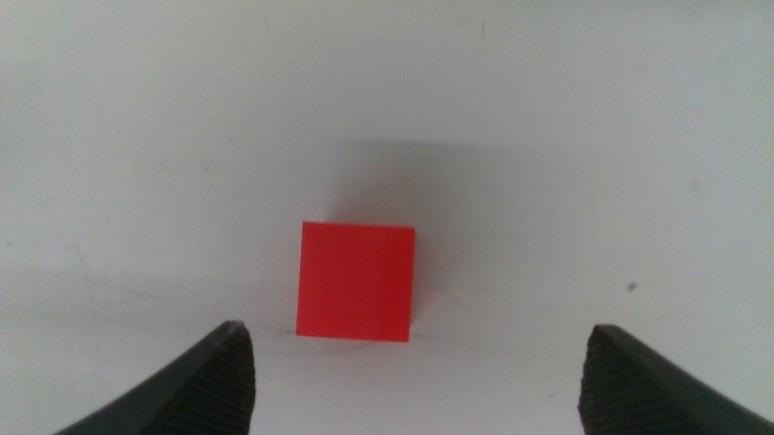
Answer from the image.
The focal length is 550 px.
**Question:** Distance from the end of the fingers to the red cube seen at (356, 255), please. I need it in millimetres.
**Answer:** roughly 83 millimetres

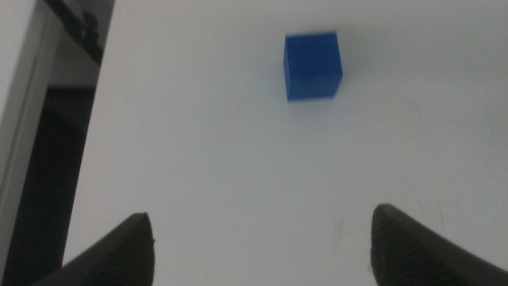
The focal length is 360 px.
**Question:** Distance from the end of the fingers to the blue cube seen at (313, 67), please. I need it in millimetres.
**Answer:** roughly 240 millimetres

